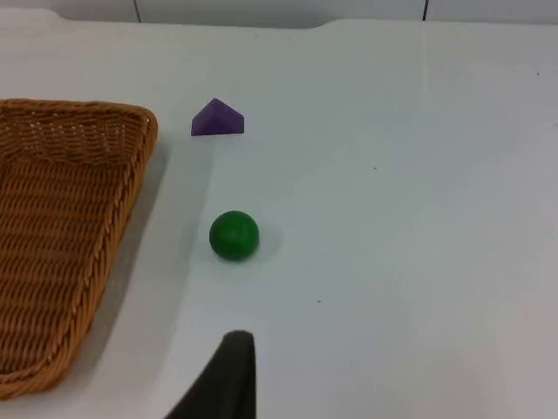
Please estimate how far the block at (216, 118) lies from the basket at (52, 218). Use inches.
8

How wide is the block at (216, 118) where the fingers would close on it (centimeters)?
4

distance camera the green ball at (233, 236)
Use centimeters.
45

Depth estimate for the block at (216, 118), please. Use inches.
23

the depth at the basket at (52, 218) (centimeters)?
51

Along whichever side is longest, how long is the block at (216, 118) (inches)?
2

